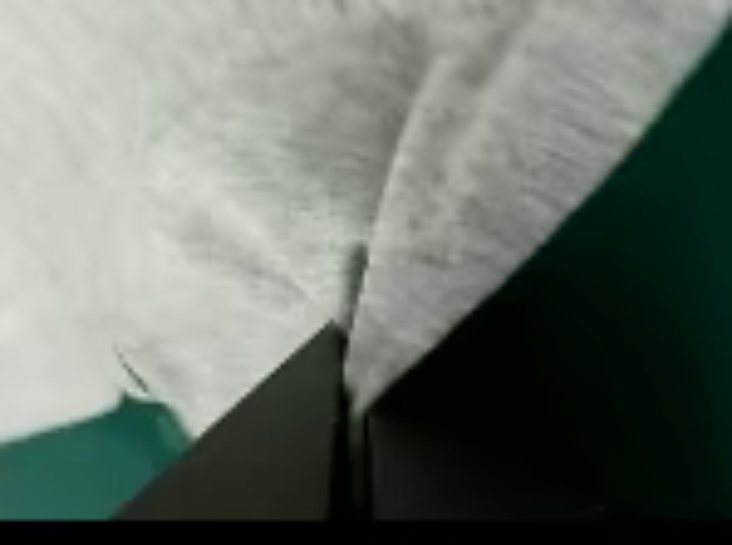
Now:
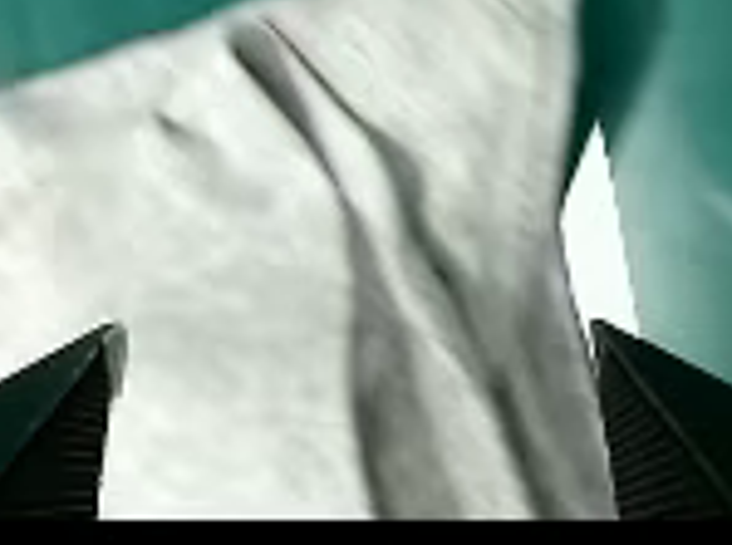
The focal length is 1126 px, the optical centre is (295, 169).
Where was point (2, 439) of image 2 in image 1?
on the gripper
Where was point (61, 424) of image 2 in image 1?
on the gripper
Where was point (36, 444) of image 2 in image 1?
on the gripper
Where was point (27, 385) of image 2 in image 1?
on the gripper
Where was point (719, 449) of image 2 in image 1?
on the gripper
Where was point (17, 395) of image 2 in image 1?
on the gripper
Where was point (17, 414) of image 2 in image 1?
on the gripper
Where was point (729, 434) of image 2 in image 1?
on the gripper
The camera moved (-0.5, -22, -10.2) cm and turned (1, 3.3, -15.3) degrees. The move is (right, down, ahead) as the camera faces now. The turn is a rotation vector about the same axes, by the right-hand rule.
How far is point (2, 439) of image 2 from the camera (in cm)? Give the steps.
In image 1: it moves with the camera, so can't triangulate
Depth by eye ~ 14.9 cm
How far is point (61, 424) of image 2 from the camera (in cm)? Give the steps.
In image 1: it moves with the camera, so can't triangulate
Depth by eye ~ 16.7 cm
